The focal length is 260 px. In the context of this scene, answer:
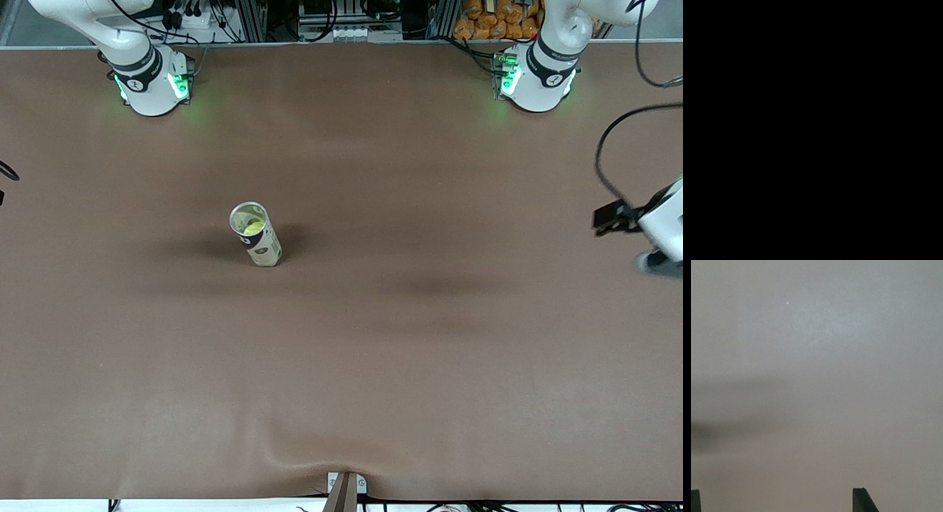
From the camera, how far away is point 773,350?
1.897 ft

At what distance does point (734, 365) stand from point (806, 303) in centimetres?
21.1

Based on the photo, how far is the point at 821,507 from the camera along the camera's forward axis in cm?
64.9

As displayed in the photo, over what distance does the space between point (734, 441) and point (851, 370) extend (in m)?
0.324

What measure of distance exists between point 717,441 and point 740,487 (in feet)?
0.434

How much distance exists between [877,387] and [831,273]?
0.900ft

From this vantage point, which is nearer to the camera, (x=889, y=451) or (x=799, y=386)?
(x=799, y=386)

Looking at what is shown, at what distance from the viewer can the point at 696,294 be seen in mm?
542

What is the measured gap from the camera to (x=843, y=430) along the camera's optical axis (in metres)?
0.626

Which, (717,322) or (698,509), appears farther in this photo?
(717,322)

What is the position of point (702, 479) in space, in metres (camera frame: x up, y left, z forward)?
(-0.230, 0.282, 0.602)

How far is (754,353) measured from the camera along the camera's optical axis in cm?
57.4

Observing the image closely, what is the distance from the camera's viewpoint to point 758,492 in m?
0.624

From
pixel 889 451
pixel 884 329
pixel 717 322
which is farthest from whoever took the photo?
pixel 889 451

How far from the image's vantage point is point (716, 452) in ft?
1.955

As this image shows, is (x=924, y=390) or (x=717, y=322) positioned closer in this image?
(x=717, y=322)

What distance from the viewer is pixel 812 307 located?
0.575 m

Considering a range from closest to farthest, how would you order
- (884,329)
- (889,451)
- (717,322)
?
(717,322) < (884,329) < (889,451)

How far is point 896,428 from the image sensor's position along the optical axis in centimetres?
64.0

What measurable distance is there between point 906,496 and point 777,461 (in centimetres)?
34.5

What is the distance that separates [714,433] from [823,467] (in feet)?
0.916

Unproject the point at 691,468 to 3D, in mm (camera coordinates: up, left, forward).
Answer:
(-201, 305, 595)

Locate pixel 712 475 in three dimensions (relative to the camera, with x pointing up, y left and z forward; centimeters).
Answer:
(-22.1, 25.9, 60.3)
